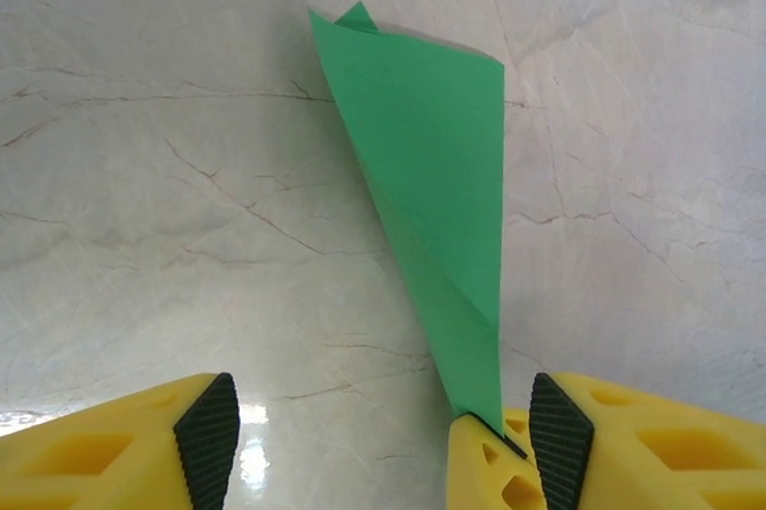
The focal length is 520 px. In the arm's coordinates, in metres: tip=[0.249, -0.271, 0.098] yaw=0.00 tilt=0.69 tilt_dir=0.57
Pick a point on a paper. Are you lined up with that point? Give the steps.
Paper: pixel (433, 176)
Spot straight below the gripper: (230, 297)
Error right in the picture ≈ 0.068 m
Error up in the picture ≈ 0.035 m
Picture right, in the arm's axes = (cos(yaw), sin(yaw)) = (cos(0.00), sin(0.00)) = (1.000, 0.000)
Picture up, in the arm's axes = (-sin(yaw), cos(yaw)) = (0.000, 1.000)
Move = error right × picture right + error up × picture up = 0.068 × (1.000, 0.000) + 0.035 × (0.000, 1.000) = (0.068, 0.035) m
Target = tip + move = (0.249, -0.271) + (0.068, 0.035) = (0.317, -0.236) m
Length of the move = √(0.068² + 0.035²) = 0.076 m
Lined up (within 0.02 m)? 0.076 ≥ 0.02, so no
